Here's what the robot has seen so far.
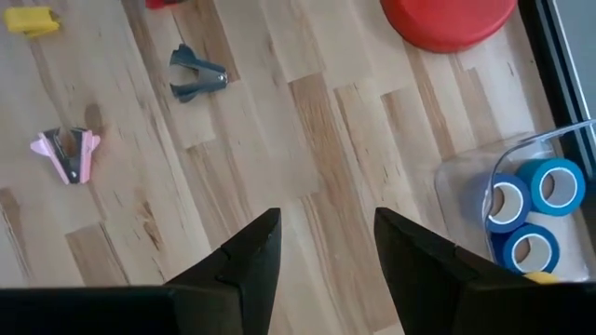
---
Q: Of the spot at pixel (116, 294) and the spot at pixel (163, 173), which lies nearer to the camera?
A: The spot at pixel (116, 294)
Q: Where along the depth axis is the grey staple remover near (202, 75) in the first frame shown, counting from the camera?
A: 29.5 cm
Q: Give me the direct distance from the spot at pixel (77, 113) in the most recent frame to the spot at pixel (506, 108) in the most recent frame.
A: 45.9 cm
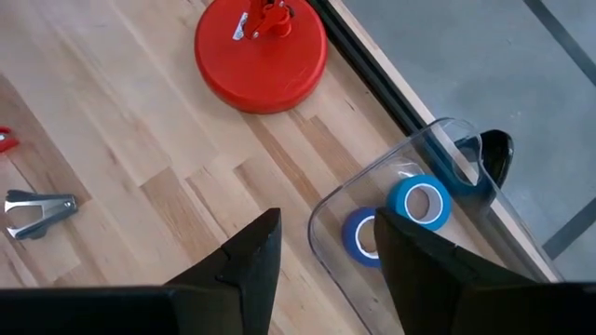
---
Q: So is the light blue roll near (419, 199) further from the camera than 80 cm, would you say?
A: Nope
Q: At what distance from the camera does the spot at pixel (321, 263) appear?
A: 32.8 cm
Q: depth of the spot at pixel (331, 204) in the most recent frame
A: 33.8 cm
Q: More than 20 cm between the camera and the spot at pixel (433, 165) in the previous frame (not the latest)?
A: Yep
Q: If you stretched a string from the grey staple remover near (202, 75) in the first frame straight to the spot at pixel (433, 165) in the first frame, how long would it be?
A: 26.1 cm
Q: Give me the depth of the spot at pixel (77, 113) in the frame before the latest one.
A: 30.1 cm
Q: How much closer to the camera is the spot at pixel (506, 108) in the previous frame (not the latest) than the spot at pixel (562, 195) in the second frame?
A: 93.2 cm
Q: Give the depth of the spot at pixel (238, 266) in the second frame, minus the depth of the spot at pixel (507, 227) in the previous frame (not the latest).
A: -24.4 cm
